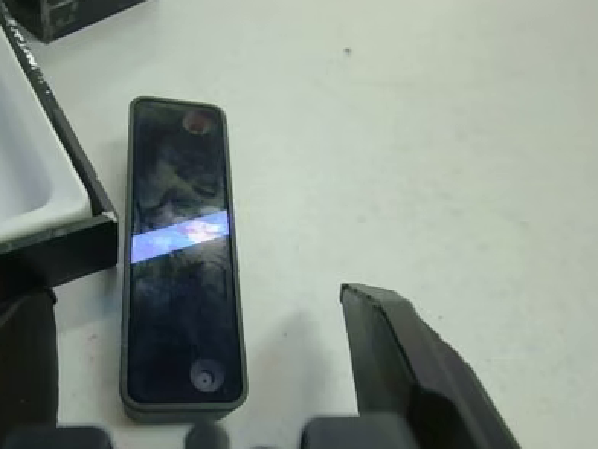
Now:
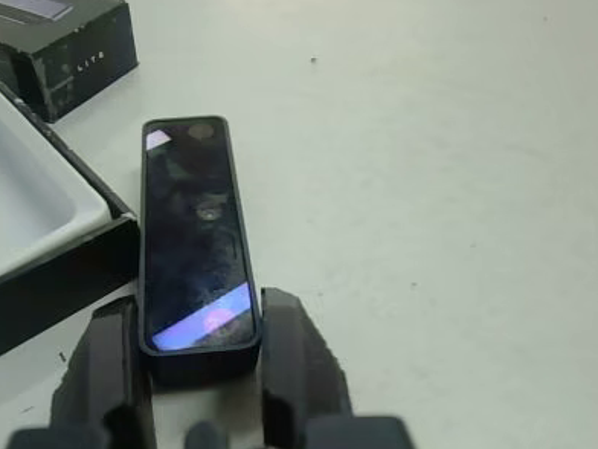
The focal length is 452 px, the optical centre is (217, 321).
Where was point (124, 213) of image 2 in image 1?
[106, 210]
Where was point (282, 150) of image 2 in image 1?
[288, 157]
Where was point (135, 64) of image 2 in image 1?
out of view
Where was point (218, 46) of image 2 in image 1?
[252, 1]
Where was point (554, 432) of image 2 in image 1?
out of view
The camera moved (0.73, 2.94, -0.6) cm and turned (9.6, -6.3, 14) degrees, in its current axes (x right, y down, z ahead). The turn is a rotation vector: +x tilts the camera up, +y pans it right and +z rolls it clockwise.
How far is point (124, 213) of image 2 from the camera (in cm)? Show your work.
Same point in image 1: (106, 210)
Lens distortion: small
Corrected for the turn = (106, 210) rotated by (-9.6, 6.3, -14) degrees = (146, 311)
Shift in y = 311 − 213 = 98 px
Pixels from centre = 311 − 321 = -10 px
Depth = (focal length × move down − pixels from centre × move ahead) / shift = (452 × 2.94 − (-10) × (-0.6)) / 98 = (1328.88 − 6) / 98 = 1322.88 / 98 = 13.5 cm
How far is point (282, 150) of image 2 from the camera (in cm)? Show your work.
Same point in image 1: (288, 157)
Lens distortion: small
Corrected for the turn = (288, 157) rotated by (-9.6, 6.3, -14) degrees = (303, 218)
Shift in y = 218 − 150 = 68 px
Pixels from centre = 218 − 321 = -103 px
Depth = (focal length × move down − pixels from centre × move ahead) / shift = (452 × 2.94 − (-103) × (-0.6)) / 68 = (1328.88 − 61.8) / 68 = 1267.08 / 68 = 18.6 cm
